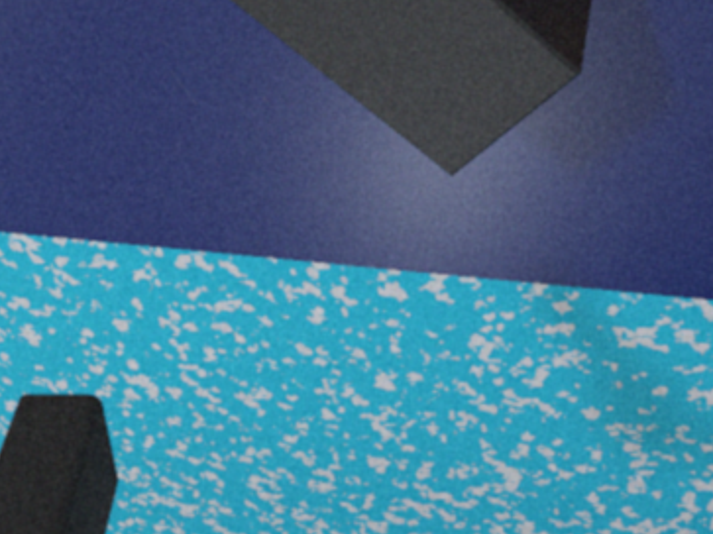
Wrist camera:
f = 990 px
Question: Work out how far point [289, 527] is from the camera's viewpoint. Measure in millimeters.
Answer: approximately 531 mm

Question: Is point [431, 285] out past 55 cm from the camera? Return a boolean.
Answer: false

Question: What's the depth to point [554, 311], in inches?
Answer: approximately 14.7 in

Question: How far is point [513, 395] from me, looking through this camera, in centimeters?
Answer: approximately 41.2 cm

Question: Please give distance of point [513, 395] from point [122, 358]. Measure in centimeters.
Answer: approximately 18.0 cm

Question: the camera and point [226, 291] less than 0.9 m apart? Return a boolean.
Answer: true

